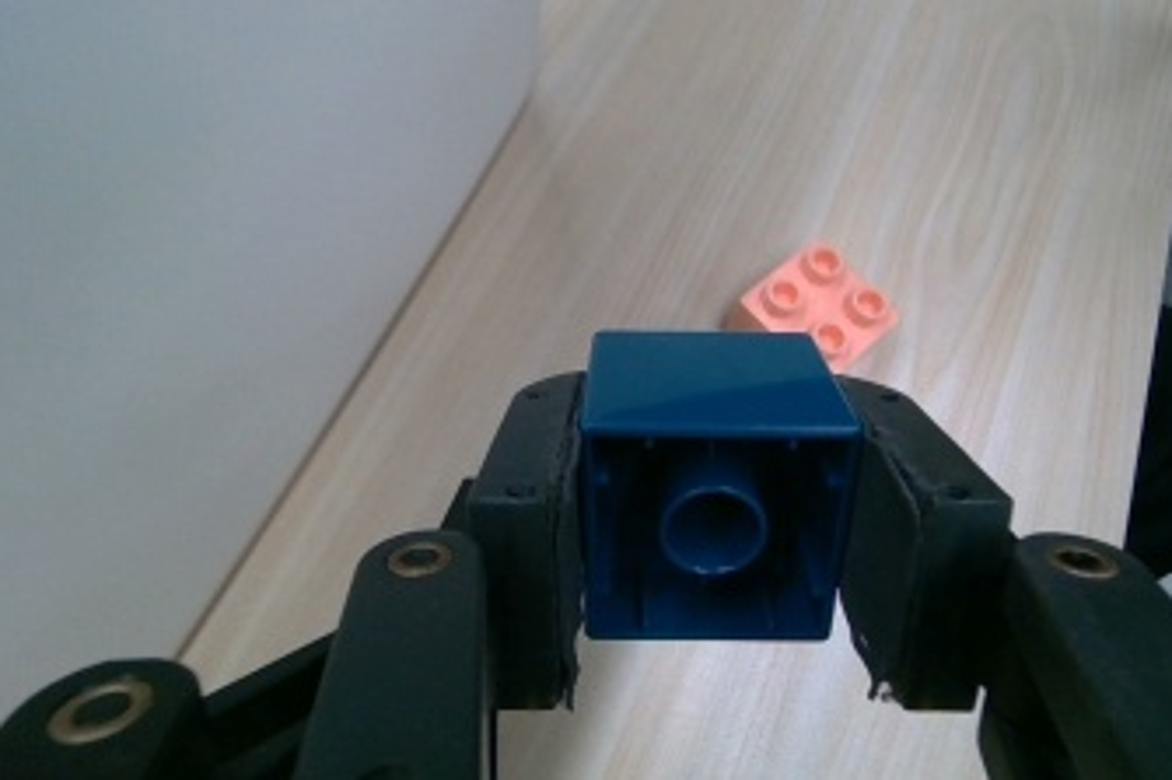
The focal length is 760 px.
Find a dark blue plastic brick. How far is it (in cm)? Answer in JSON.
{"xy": [718, 414], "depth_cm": 8.1}
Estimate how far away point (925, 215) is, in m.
0.241
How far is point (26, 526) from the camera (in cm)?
10.0
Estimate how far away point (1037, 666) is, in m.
0.063
